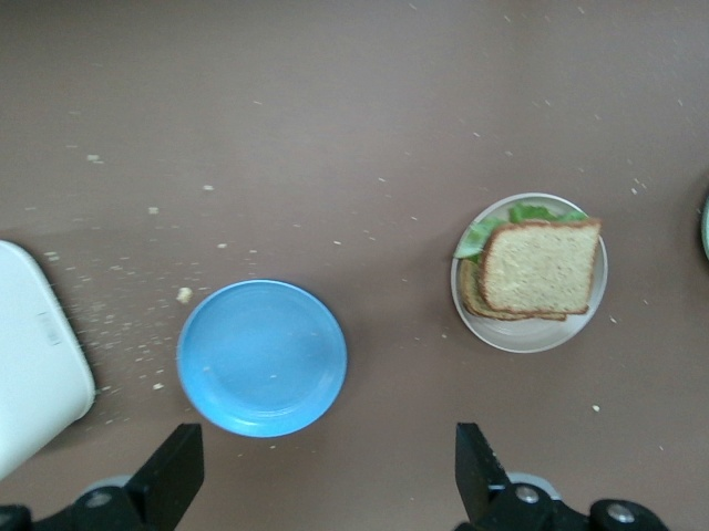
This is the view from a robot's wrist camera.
In this image, the bread slice @ (x=537, y=262) sits on the gripper's right.
With the gripper as reference, the blue plate @ (x=261, y=351) sits to the left.
The camera sees the blue plate @ (x=261, y=351) at a depth of 52.7 cm.
The axial distance from the jaws to the bread slice @ (x=537, y=262) is 31.8 cm.
Relative to where the jaws point in the wrist view, the bread slice @ (x=537, y=262) is 4.3 cm up.
